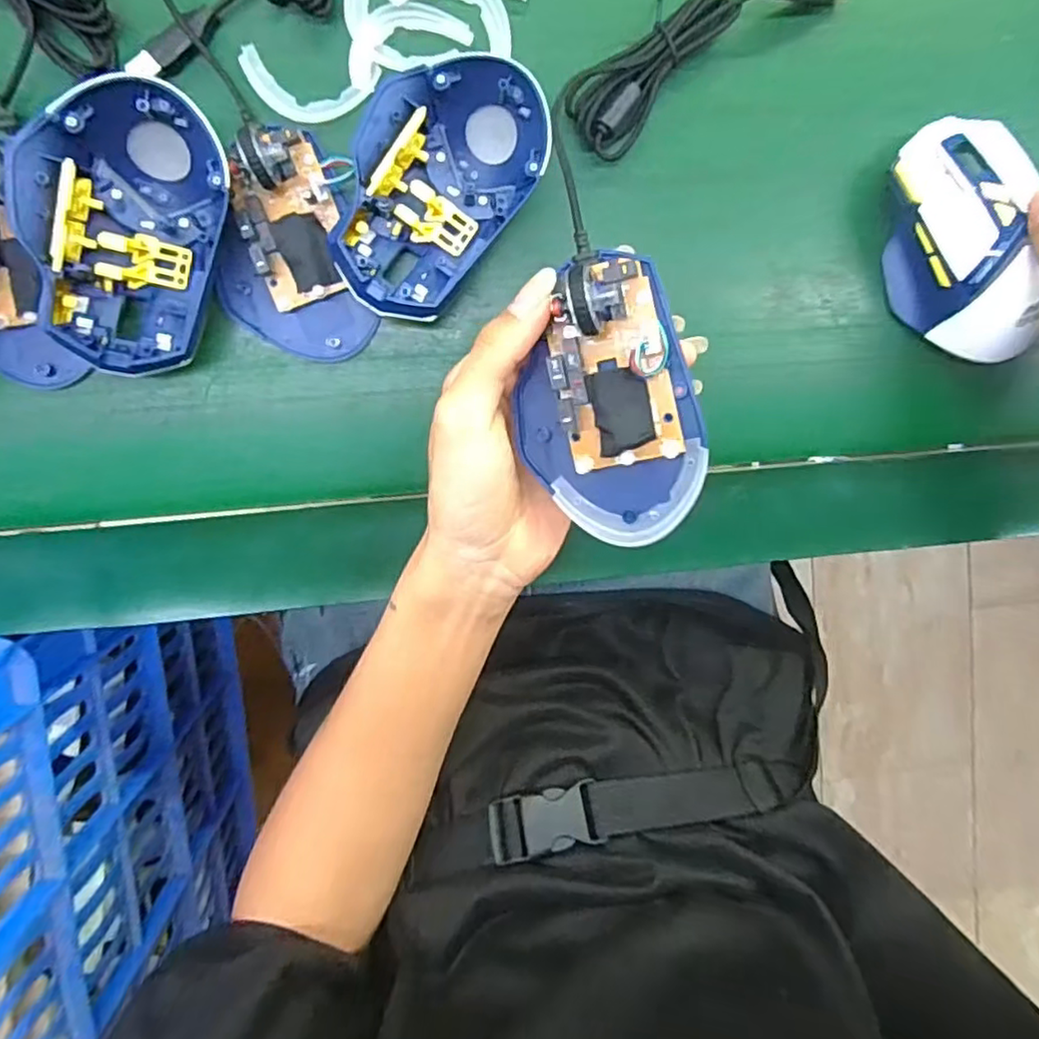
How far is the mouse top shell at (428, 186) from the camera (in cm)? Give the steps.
Endpoints: (520, 63), (349, 291)
Real size ≈ 13.3 cm
Size in pixels = √((520 - 349)² + (291 - 63)²) = 285 px
Focal length ≈ 640 px
Depth = focal length × real size / size in pixels = 640 × 13.3 / 285 = 29.9 cm
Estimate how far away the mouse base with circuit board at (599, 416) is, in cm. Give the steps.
Endpoints: (558, 270), (656, 544)
Real size ≈ 11.4 cm
Size in pixels = √((656 - 558)² + (544 - 270)²) = 291 px
Depth = focal length × real size / size in pixels = 640 × 11.4 / 291 = 25.1 cm
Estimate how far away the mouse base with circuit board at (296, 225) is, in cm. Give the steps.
Endpoints: (264, 125), (324, 362)
Real size ≈ 11.3 cm
Size in pixels = √((324 - 264)² + (362 - 125)²) = 244 px
Depth = focal length × real size / size in pixels = 640 × 11.3 / 244 = 29.6 cm
